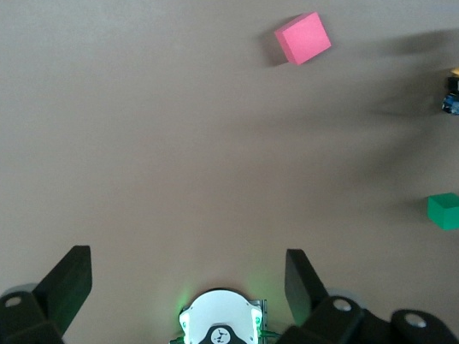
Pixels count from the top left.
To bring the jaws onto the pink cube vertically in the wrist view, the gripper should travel 192mm up.
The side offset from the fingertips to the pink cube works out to 155mm to the right.
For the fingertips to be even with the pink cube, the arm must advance 367mm.
